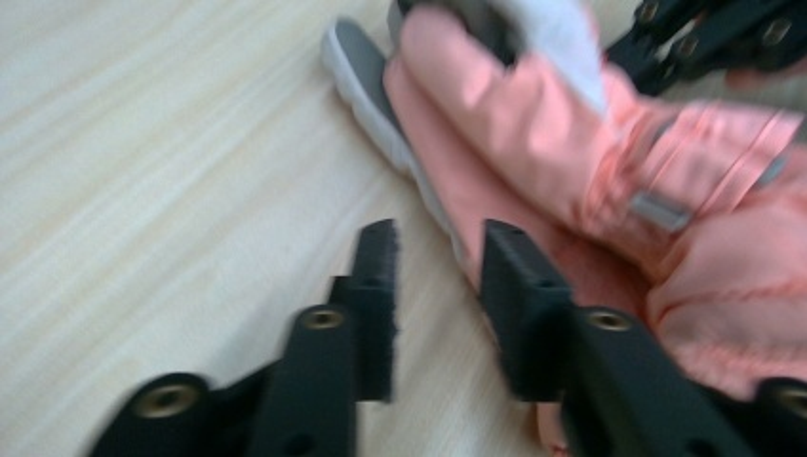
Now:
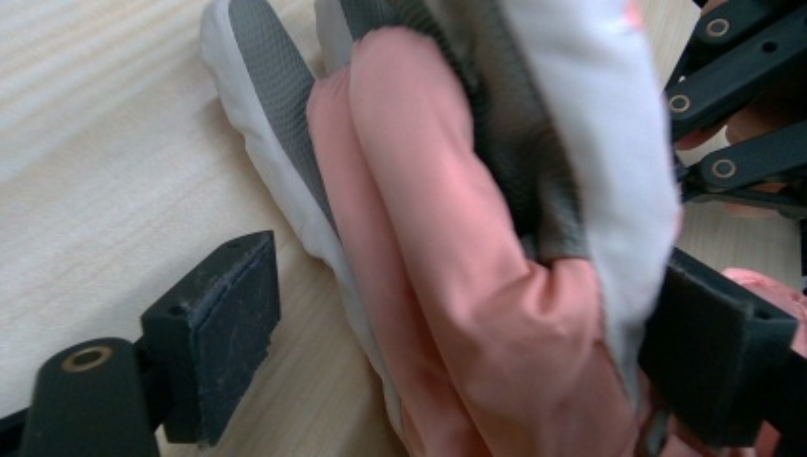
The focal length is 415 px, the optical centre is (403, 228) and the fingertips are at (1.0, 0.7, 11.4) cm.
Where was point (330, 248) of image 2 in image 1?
[408, 157]
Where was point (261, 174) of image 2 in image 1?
[363, 126]
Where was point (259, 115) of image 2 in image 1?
[359, 89]
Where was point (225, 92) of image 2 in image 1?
[339, 81]
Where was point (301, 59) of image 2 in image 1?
[381, 52]
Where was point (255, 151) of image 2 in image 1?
[359, 112]
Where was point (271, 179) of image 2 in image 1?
[369, 128]
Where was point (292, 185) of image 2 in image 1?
[381, 125]
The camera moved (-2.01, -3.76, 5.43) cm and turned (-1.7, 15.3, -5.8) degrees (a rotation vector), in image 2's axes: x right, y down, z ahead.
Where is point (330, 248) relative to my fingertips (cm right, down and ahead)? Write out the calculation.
In image 1: (408, 157)
Lens distortion: small
With the camera's turn undone = (408, 157) rotated by (1.7, -15.3, 5.8) degrees = (303, 137)
Parallax in y = 137 - 248 = -111 px
Pixels from centre = 137 - 228 = -91 px
Depth = (focal length * move down - pixels from centre * move ahead) / parallax = (415 * (-3.76) - (-91) * 5.43) / (-111) = (-1560.4 - (-494.13)) / (-111) = -1066.27 / (-111) = 9.6 cm
Right of the camera = (x - centre x) * depth / focal length = (330 - 403) * 9.6 / 415 = -1.7 cm
Down from the camera = (y - centre y) * depth / focal length = (248 - 228) * 9.6 / 415 = 0.5 cm
Offset = (right, down, depth) - fingertips = (-1.7, 0.5, 9.6) - (1.0, 0.7, 11.4) = (-2.7, -0.2, -1.8) cm
Between the fingers? maybe
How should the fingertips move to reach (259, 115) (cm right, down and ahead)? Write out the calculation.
In image 1: (359, 89)
Lens distortion: small
With the camera's turn undone = (359, 89) rotated by (1.7, -15.3, 5.8) degrees = (256, 56)
Parallax in y = 56 - 115 = -59 px
Pixels from centre = 56 - 228 = -172 px
Depth = (focal length * move down - pixels from centre * move ahead) / parallax = (415 * (-3.76) - (-172) * 5.43) / (-59) = (-1560.4 - (-933.96)) / (-59) = -626.44 / (-59) = 10.6 cm
Right of the camera = (x - centre x) * depth / focal length = (259 - 403) * 10.6 / 415 = -3.7 cm
Down from the camera = (y - centre y) * depth / focal length = (115 - 228) * 10.6 / 415 = -2.9 cm
Offset = (right, down, depth) - fingertips = (-3.7, -2.9, 10.6) - (1.0, 0.7, 11.4) = (-4.7, -3.6, -0.8) cm
Between the fingers? no
